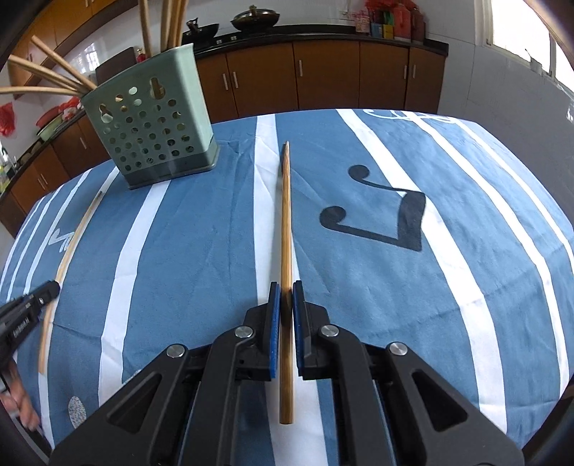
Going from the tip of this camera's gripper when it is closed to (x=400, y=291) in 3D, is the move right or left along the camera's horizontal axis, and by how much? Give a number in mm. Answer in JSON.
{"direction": "right", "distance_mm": 73}

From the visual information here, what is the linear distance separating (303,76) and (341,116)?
107.3 centimetres

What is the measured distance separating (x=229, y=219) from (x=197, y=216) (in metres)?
0.033

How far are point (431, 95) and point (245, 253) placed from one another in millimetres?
1863

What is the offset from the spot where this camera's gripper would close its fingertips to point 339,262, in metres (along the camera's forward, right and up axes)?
(0.017, 0.034, 0.016)

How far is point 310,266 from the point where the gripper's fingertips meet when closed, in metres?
0.026

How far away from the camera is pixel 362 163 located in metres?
0.219

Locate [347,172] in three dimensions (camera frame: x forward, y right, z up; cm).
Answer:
(20.9, 6.0, 6.0)

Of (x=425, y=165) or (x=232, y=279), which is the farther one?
(x=425, y=165)

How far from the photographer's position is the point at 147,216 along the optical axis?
19.7 cm

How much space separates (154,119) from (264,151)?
0.133 m

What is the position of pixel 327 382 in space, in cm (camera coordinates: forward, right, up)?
(9.9, 2.2, -8.1)

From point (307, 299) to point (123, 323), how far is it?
0.140 meters

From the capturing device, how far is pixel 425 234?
0.153m

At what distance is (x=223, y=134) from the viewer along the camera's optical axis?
29.2 cm

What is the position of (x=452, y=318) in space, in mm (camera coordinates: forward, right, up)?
(108, 110, -57)

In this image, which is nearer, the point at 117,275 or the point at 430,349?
the point at 430,349

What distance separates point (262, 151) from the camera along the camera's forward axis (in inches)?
9.77

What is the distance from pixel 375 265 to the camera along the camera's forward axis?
142 millimetres

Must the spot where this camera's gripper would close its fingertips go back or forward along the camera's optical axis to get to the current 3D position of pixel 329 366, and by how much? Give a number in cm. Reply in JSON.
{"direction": "back", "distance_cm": 6.3}

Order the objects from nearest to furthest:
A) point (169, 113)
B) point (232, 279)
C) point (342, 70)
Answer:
point (232, 279) → point (169, 113) → point (342, 70)

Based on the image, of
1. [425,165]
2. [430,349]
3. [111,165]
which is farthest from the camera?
[111,165]

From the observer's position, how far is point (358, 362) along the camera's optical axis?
6.1cm

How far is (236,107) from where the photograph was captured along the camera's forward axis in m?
1.171

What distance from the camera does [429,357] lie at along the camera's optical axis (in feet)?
0.316

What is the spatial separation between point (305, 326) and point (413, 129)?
1.095 feet

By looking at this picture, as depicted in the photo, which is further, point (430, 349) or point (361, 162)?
point (361, 162)
